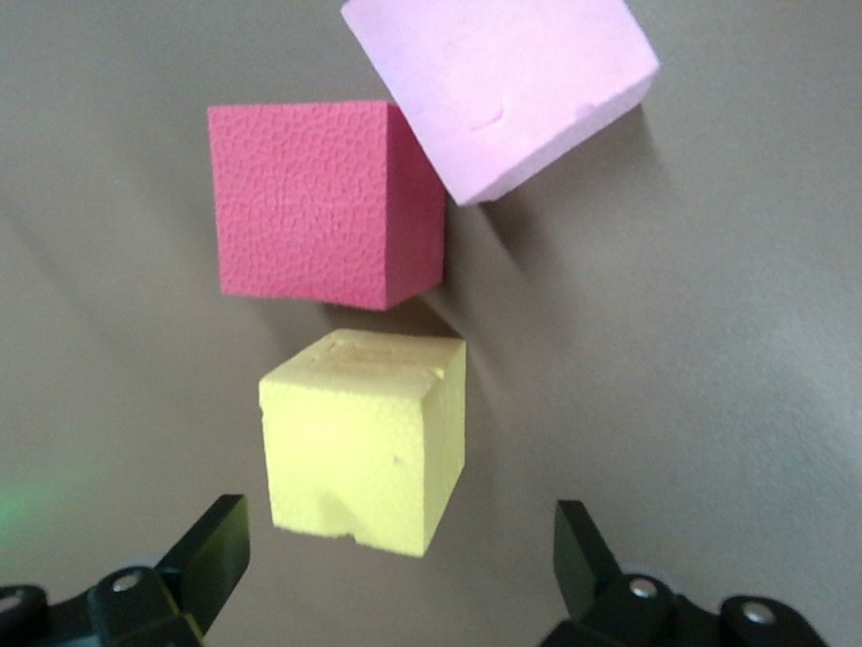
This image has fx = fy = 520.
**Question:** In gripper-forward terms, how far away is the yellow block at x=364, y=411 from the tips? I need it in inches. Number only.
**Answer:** 0.2

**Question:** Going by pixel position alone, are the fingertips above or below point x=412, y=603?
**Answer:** above

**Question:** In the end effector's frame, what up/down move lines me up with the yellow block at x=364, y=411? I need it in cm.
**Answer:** up: 3.6

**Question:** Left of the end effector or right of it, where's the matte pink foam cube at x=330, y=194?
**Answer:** left

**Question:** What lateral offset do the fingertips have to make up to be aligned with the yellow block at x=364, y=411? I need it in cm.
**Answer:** left: 1.2

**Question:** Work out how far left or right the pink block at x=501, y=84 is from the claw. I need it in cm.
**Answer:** right: 2.7

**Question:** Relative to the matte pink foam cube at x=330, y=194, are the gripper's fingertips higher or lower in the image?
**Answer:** lower

